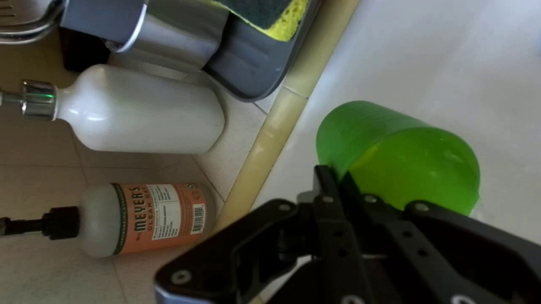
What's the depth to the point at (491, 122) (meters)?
0.246 meters
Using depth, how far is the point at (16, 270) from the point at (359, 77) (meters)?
0.334 meters
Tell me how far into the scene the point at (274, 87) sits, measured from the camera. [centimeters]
22.2 centimeters
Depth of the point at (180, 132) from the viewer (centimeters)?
31.1 centimeters
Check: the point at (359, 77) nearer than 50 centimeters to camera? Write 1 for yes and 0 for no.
1
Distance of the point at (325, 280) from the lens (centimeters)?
7.5 centimeters
